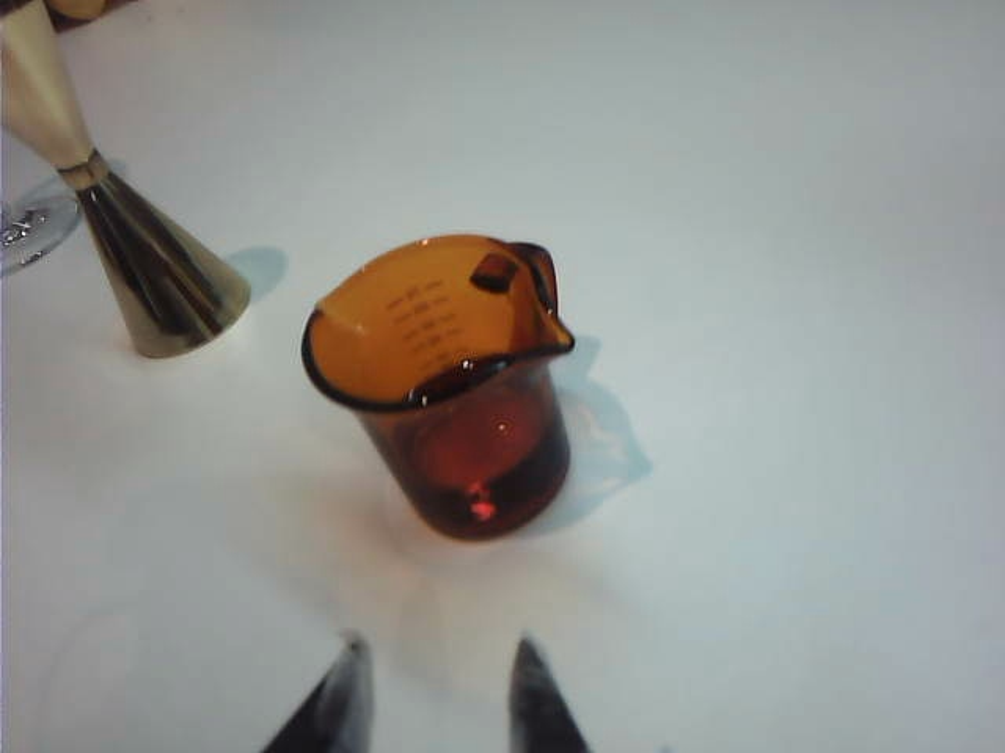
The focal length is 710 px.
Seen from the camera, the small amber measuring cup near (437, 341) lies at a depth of 20.3 centimetres.
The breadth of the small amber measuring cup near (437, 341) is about 5.5 centimetres.
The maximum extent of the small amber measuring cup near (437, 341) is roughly 7.8 centimetres.
